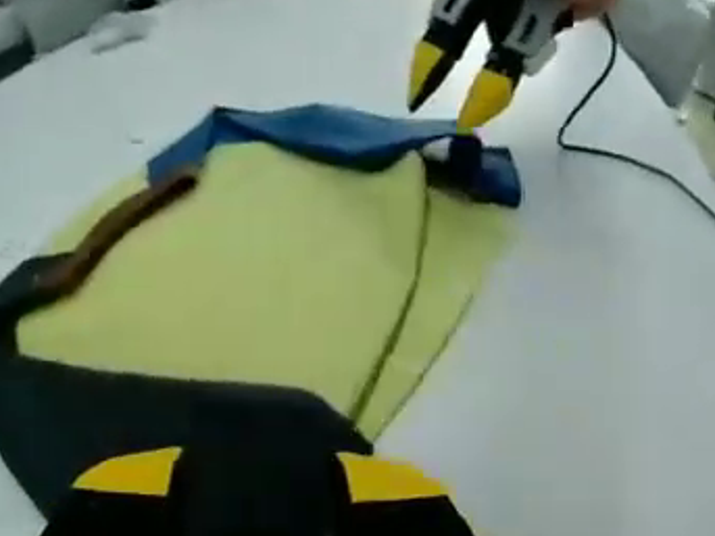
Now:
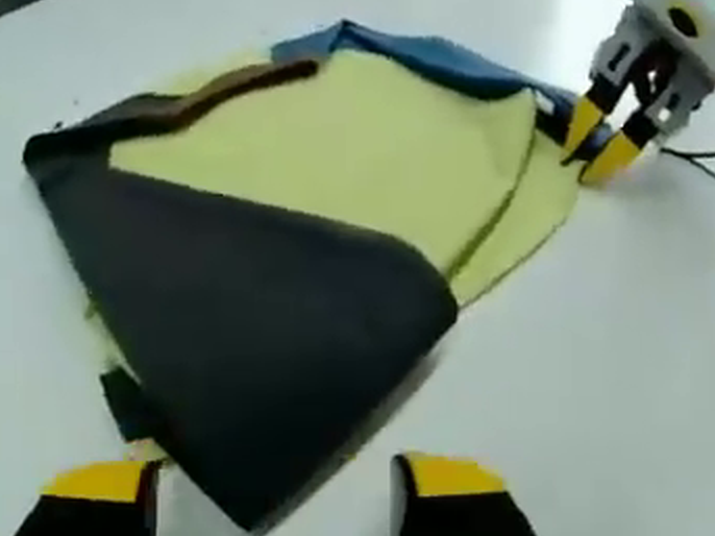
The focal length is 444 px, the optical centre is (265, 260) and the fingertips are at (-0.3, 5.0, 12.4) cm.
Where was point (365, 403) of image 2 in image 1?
out of view
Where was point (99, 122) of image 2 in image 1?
out of view
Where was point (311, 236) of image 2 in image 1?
[216, 405]
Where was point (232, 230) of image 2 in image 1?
[143, 411]
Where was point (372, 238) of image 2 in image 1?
[277, 398]
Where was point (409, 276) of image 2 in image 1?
[313, 425]
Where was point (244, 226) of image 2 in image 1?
[153, 404]
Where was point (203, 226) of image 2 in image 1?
[116, 411]
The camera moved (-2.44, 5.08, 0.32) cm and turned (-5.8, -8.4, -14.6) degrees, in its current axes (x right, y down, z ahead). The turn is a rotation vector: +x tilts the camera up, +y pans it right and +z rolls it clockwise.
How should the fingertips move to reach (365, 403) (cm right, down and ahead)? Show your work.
Same point in image 1: out of view, so can't triangulate
Estimated depth ≈ 13.3 cm
Right of the camera ≈ 3.2 cm
Down from the camera ≈ 4.5 cm
Offset = (right, down, depth) - fingertips = (3.2, 4.5, 13.3) - (-0.3, 5.0, 12.4) = (3.5, -0.5, 0.9) cm
Would closing now pinch that exact spot? maybe
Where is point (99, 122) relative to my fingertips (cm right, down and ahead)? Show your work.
Same point in image 1: out of view, so can't triangulate
Estimated depth ≈ 25.9 cm
Right of the camera ≈ -10.6 cm
Down from the camera ≈ -8.8 cm
Offset = (right, down, depth) - fingertips = (-10.6, -8.8, 25.9) - (-0.3, 5.0, 12.4) = (-10.3, -13.8, 13.5) cm
Would closing now pinch that exact spot? no
